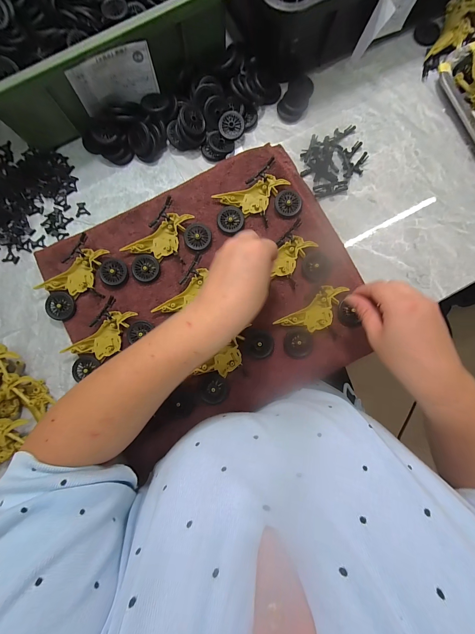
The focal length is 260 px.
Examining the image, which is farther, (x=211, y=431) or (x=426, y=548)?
(x=211, y=431)

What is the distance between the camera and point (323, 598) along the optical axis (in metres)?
0.147

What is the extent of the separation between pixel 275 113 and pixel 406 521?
504mm

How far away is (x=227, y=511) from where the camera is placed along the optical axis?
0.195 m

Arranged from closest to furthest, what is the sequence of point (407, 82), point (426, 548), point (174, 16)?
point (426, 548)
point (174, 16)
point (407, 82)

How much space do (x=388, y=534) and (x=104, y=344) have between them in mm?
342

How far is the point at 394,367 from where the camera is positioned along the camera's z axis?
0.792ft

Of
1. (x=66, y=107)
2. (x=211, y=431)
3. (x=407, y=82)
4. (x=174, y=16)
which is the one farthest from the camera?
(x=407, y=82)

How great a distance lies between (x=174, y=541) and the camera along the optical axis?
0.186 m

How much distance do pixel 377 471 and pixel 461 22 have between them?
25.03 inches

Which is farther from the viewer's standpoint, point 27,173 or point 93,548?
point 27,173

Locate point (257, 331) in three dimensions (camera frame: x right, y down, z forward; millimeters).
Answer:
(27, 19, 339)

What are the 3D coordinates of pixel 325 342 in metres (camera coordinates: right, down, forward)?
(0.118, 0.034, 0.345)

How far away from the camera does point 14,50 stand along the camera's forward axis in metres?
0.358

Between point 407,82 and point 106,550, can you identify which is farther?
point 407,82

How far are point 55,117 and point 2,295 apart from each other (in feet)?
0.844

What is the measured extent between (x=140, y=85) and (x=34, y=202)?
0.224 meters

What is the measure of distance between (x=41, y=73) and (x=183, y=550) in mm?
486

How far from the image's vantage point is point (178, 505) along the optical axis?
0.209 meters

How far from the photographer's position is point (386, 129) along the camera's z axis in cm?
38.7

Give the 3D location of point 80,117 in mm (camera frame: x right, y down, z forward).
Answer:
(-219, -278, 357)

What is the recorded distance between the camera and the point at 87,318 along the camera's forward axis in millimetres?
349

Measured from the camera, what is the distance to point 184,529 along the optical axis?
7.57 inches
